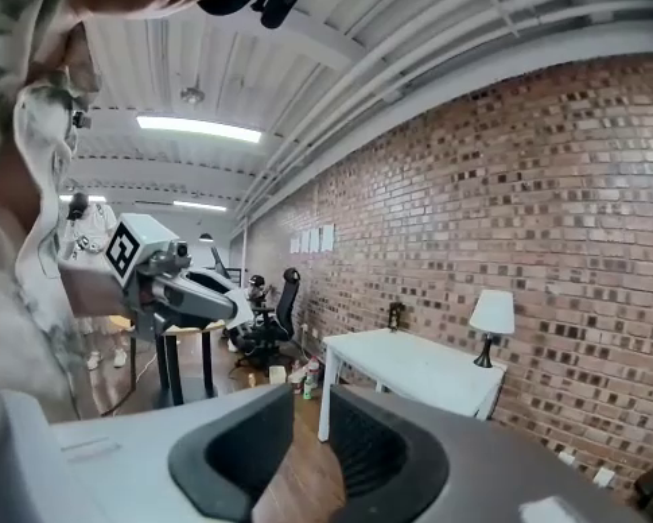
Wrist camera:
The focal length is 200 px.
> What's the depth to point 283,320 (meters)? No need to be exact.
About 1.92 meters from the camera.
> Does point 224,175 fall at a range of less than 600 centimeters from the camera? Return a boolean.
True
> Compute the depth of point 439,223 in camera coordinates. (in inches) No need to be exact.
Roughly 46 inches from the viewpoint.
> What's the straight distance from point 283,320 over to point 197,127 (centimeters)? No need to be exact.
Best guess: 193 centimeters.
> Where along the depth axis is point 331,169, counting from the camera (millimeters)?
2230 millimeters.
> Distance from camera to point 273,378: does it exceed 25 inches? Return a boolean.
True
